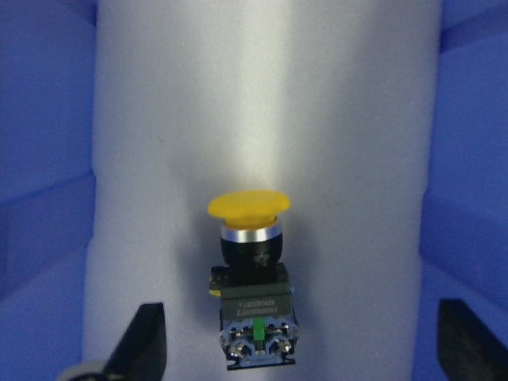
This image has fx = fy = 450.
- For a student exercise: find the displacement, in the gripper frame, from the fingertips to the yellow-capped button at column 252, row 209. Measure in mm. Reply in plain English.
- That's 18 millimetres to the left, 25 millimetres up and 50 millimetres forward.
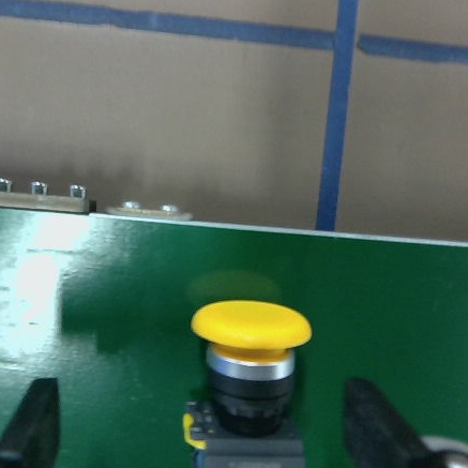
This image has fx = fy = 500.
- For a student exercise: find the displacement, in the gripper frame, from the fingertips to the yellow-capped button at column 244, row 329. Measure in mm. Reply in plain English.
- That's 15 millimetres to the right, 15 millimetres up and 17 millimetres forward.
